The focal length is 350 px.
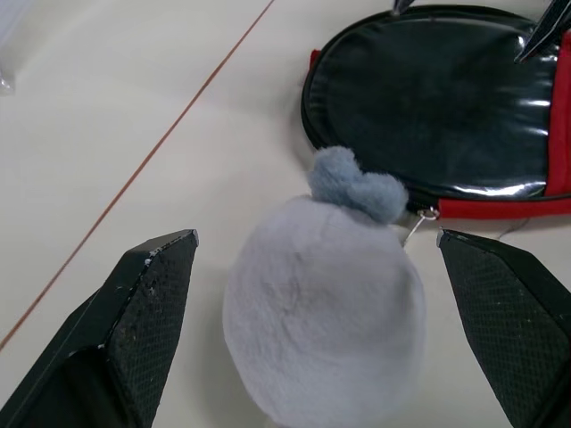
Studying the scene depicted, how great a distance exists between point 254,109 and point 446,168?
12.8 cm

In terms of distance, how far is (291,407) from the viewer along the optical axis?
9.5 cm

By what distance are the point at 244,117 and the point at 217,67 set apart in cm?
6.3

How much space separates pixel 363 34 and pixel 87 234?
0.230 m

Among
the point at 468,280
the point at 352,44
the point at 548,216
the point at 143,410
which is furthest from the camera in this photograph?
the point at 352,44

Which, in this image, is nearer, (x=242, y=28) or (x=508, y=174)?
(x=508, y=174)

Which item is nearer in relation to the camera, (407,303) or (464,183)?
(407,303)

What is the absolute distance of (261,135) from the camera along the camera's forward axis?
22.6cm

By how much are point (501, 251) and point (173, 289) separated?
0.242ft

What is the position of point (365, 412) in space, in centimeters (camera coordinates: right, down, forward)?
(2.2, 5.4, 9.6)

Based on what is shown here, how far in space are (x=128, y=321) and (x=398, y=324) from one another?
70 mm

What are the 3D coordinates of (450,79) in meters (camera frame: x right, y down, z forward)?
(0.109, -0.090, 0.231)

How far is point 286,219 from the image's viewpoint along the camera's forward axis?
11.4cm

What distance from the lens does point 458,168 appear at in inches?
7.64

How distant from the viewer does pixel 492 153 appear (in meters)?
0.198

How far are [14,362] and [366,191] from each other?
17.9 centimetres

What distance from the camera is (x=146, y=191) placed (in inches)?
8.26

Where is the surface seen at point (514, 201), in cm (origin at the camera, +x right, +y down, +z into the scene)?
(11.5, -0.7, 17.5)

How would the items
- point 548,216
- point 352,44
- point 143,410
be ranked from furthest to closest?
point 352,44
point 548,216
point 143,410

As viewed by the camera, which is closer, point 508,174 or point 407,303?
point 407,303

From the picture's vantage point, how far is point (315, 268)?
0.100 metres

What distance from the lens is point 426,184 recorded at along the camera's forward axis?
0.619 feet

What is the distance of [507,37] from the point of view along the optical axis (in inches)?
9.48
